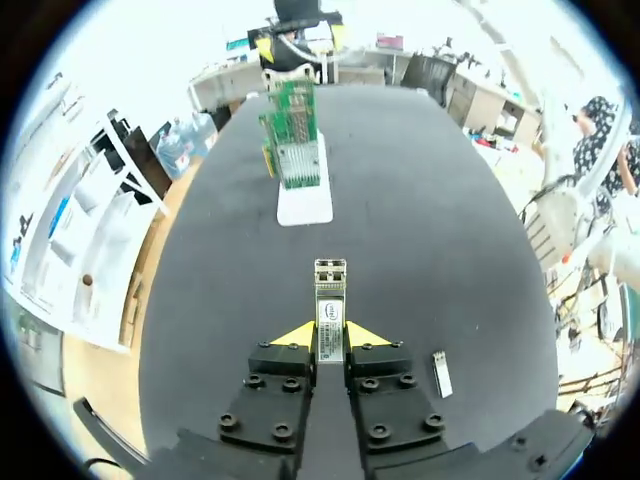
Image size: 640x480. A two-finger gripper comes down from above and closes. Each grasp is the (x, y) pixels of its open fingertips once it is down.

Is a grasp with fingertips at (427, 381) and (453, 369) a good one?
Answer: Yes

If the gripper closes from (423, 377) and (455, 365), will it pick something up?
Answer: Yes

